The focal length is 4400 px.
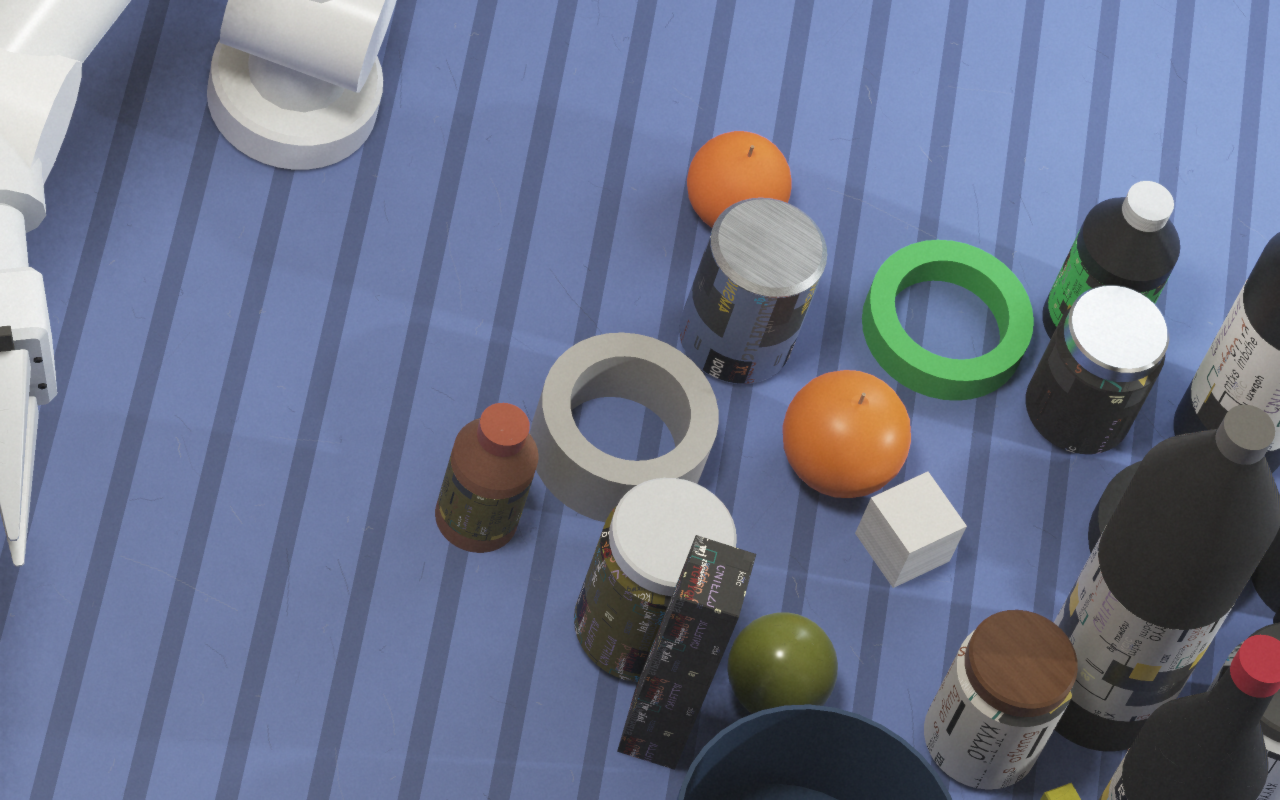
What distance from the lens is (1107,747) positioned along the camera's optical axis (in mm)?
2701

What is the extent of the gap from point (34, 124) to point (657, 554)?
0.46 metres

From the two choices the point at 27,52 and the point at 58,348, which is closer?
the point at 27,52

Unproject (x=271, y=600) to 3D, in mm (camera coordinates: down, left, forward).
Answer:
(121, 222, 2651)

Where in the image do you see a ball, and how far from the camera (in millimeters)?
(782, 663), 2621 millimeters

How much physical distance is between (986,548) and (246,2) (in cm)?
57.5

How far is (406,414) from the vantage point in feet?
8.99

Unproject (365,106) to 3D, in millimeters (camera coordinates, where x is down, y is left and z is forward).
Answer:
(-188, 176, 2815)

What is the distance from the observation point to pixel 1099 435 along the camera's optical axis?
9.165 ft

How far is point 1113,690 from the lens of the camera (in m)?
2.64

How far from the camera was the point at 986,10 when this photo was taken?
9.840 feet

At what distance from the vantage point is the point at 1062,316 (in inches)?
109.13

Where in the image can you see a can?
(752, 290)

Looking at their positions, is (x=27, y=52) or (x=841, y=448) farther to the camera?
(x=841, y=448)

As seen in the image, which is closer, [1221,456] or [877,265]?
[1221,456]

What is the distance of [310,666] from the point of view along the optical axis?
103.63 inches

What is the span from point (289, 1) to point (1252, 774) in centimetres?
76.5

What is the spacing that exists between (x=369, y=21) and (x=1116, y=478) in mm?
552

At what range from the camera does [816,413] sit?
271.7 cm
